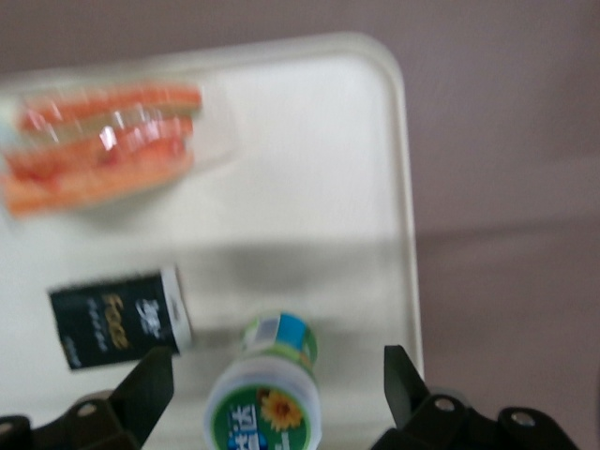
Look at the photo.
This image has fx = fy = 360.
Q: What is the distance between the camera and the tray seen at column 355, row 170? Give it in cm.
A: The tray seen at column 355, row 170 sits about 22.7 centimeters away.
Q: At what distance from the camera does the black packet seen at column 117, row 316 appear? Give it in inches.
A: 8.4 inches, roughly.
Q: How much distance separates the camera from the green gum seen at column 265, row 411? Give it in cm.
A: I'd say 15.6 centimeters.
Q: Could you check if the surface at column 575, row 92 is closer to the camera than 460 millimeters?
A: yes
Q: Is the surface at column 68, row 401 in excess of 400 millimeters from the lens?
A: no
